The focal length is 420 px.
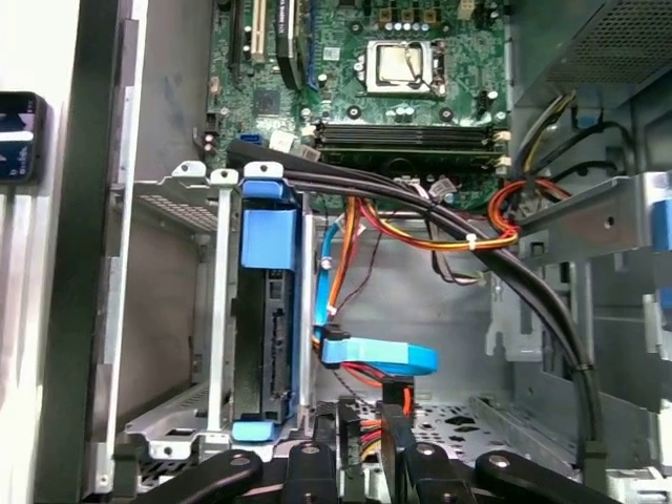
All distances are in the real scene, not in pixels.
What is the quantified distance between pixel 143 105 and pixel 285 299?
14.8 centimetres

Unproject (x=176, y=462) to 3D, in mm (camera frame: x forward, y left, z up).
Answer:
(174, 67, -87)

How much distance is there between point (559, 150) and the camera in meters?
0.311

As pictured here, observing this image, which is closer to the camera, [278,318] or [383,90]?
[278,318]

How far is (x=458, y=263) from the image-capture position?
0.336 m

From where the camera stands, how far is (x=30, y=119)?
34.3 centimetres

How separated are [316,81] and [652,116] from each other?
0.868 ft

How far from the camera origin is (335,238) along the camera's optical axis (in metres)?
0.298

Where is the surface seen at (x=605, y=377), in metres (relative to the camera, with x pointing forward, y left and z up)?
(0.268, -0.176, -0.079)

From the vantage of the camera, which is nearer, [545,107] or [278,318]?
[278,318]

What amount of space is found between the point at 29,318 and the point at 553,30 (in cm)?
45.3

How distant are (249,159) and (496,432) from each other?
22.9 cm

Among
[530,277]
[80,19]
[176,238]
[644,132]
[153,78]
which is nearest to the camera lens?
[80,19]

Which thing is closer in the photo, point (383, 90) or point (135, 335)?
point (135, 335)

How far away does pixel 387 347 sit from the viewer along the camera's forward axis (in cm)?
15.6

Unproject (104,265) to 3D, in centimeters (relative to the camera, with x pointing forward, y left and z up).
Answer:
(17.1, 9.6, -0.3)

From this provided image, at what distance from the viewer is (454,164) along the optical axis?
1.027ft

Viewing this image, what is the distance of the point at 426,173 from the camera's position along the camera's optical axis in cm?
32.0

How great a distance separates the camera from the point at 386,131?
327mm

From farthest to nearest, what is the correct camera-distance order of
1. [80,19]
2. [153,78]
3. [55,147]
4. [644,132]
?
[55,147]
[644,132]
[153,78]
[80,19]

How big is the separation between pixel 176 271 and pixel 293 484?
233mm

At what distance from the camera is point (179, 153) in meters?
0.290

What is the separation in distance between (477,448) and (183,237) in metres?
0.236
